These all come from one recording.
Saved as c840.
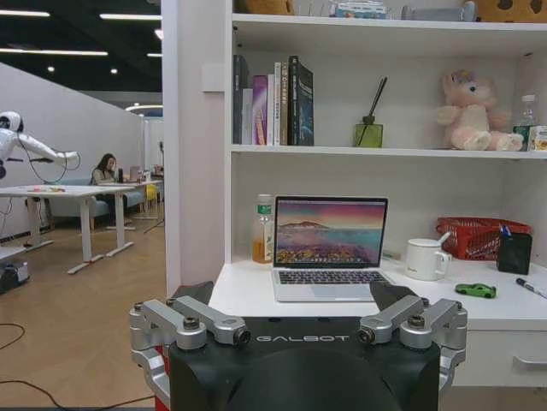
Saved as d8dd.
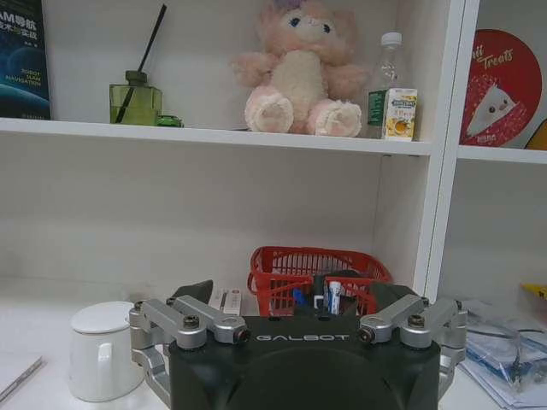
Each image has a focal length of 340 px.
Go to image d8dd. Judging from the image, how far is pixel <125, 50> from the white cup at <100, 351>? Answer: Around 0.56 m.
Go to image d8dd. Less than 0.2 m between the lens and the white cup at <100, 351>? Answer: No.
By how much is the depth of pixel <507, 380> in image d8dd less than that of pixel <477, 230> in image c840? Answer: 0.55 m.
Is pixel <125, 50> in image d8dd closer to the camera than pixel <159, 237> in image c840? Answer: Yes.
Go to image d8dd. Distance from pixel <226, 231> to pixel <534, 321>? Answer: Around 0.66 m.
